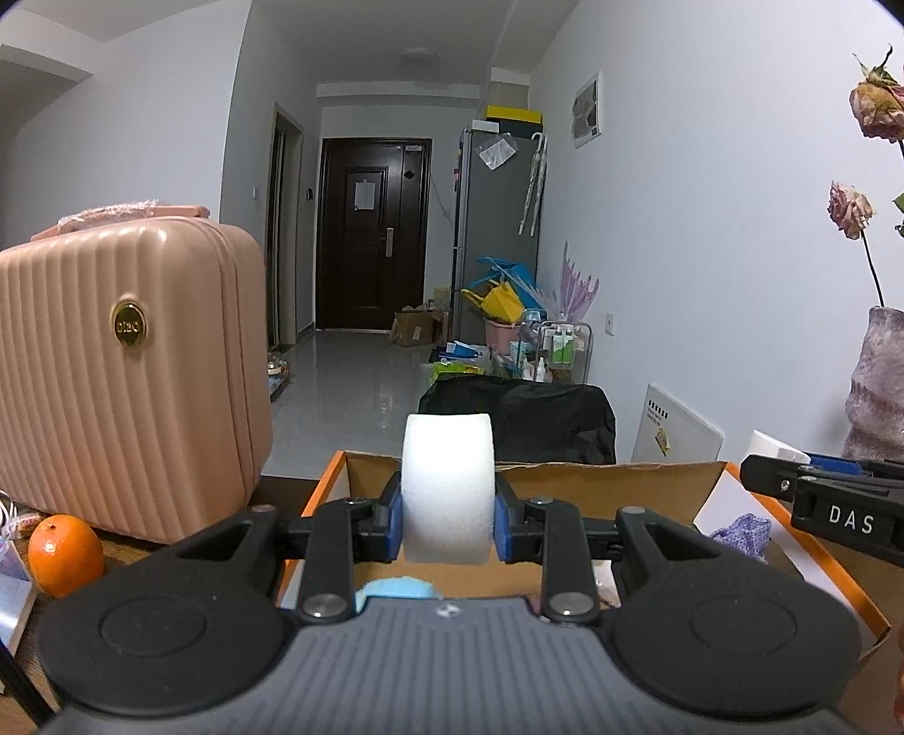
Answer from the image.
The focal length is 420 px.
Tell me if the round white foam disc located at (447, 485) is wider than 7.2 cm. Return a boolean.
false

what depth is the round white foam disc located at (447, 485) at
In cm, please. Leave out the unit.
12.6

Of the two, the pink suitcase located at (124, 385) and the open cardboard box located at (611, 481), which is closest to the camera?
pink suitcase

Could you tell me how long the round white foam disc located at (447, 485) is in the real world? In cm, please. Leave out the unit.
5.0

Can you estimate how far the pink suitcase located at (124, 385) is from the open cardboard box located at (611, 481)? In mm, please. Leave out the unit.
347

